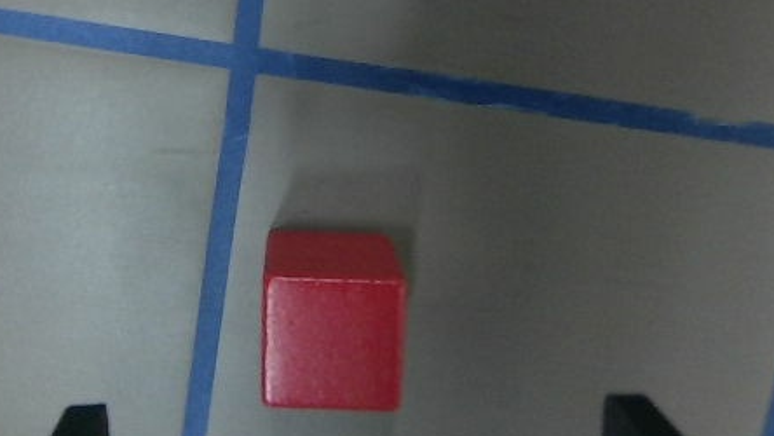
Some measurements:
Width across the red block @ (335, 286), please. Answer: roughly 4.6 cm
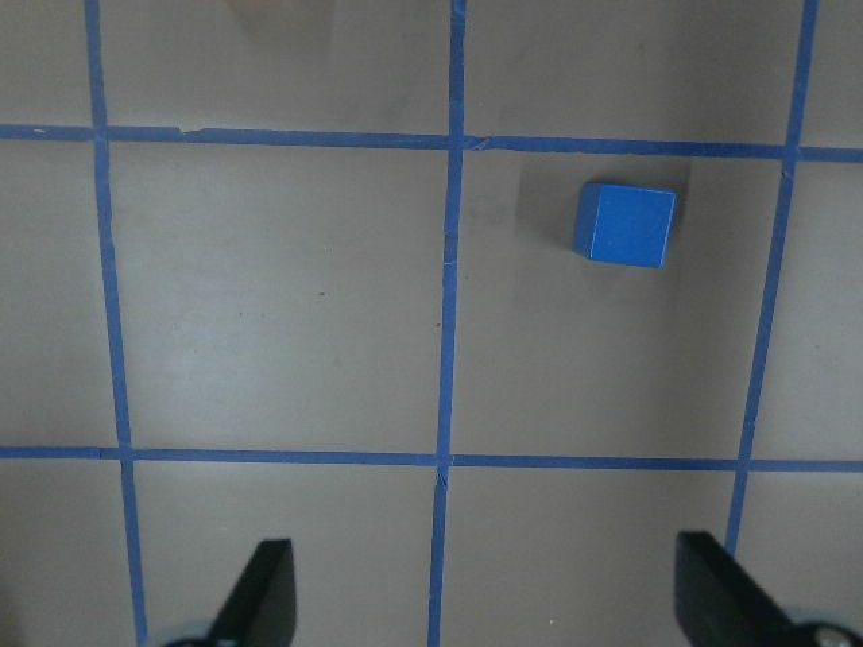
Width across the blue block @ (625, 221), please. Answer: roughly 6.2 cm
